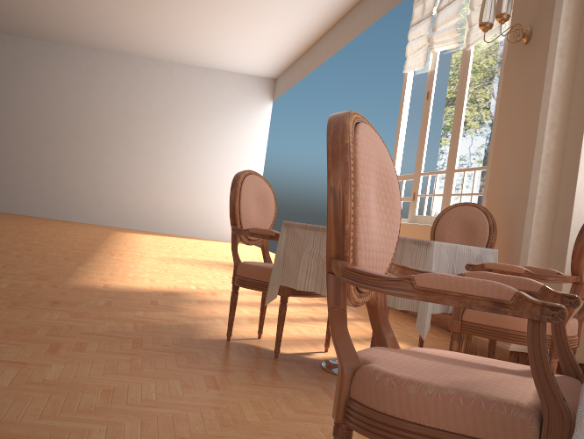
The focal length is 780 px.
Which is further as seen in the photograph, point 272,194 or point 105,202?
point 105,202

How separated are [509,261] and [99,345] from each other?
2347mm

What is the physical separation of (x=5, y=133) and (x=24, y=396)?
16.2m

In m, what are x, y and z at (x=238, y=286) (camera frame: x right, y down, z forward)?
(-0.29, 0.36, 4.13)

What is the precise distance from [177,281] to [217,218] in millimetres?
11404

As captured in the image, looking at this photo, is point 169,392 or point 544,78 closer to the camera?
point 169,392

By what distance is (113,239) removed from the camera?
12662 mm

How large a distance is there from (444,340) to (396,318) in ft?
3.41

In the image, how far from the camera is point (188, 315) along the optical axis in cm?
491

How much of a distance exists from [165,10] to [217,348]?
418 inches

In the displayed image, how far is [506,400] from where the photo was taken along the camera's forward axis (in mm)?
1309

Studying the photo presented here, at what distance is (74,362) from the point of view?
310 centimetres

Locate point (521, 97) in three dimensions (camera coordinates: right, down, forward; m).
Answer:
(1.34, -0.71, 4.61)

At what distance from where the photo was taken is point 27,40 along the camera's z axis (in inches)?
689

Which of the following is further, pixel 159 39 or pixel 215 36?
pixel 159 39

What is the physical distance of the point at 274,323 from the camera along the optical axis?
5.11m

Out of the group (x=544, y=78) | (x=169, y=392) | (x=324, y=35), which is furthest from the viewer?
(x=324, y=35)

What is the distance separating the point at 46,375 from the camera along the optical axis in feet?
9.24

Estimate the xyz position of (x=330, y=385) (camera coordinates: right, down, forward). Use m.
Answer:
(0.16, 0.72, 3.35)

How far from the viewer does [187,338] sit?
13.3ft

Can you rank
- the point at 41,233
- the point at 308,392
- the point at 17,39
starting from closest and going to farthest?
the point at 308,392 → the point at 41,233 → the point at 17,39

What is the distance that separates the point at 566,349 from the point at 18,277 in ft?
15.7

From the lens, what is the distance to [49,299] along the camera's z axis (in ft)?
15.6
